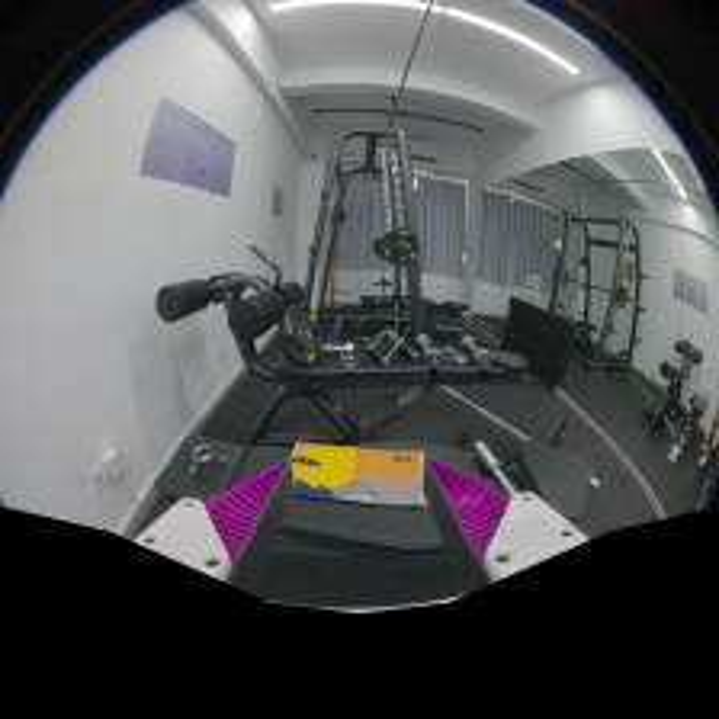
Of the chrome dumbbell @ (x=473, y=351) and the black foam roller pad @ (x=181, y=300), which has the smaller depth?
The black foam roller pad
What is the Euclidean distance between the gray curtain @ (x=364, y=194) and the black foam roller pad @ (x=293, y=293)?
392.5 centimeters
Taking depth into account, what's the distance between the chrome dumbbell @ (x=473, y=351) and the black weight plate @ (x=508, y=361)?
18.1 centimeters
